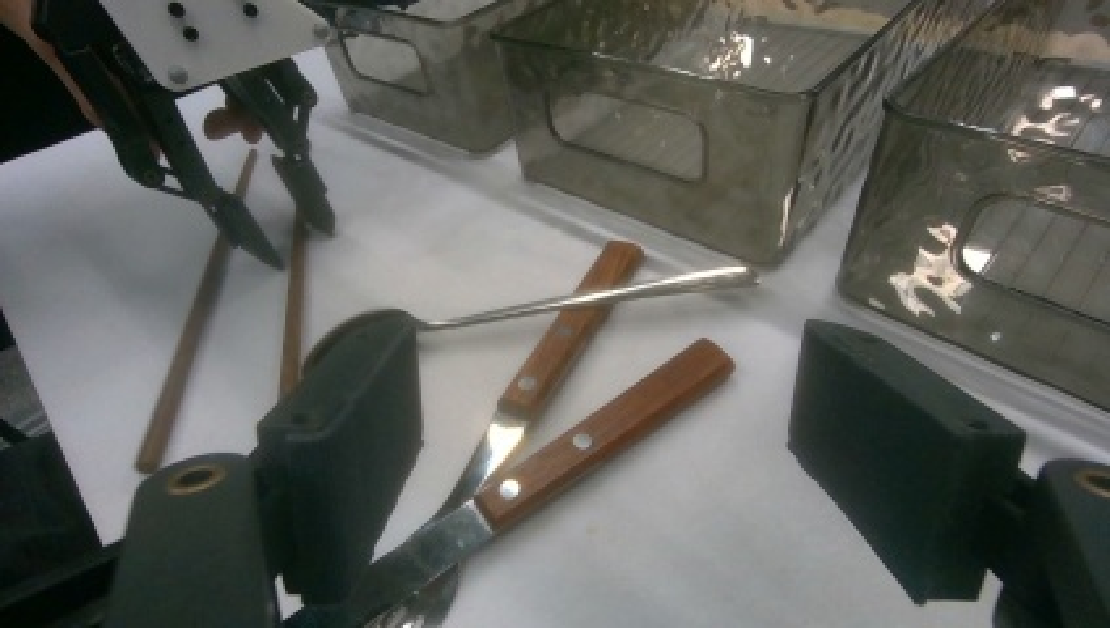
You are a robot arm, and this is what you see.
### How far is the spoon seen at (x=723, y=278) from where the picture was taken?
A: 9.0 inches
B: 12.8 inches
A

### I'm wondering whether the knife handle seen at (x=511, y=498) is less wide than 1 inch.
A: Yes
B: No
A

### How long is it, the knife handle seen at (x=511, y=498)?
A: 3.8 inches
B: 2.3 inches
A

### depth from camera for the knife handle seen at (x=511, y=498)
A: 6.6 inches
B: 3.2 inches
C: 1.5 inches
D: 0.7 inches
A

